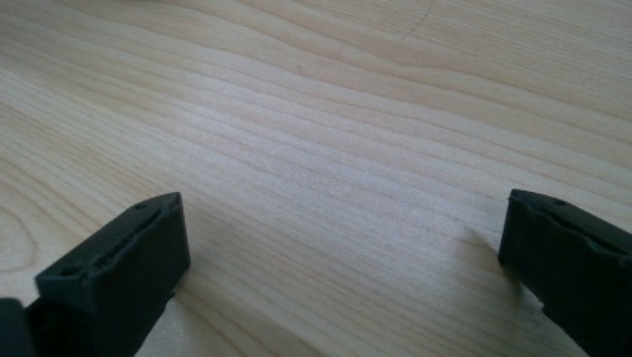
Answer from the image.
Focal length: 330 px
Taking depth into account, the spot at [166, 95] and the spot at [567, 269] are 0.132 m apart.
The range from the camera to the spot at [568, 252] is 0.061 m.
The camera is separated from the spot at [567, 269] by 0.062 m.
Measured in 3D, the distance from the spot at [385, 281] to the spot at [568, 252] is 0.045 m.
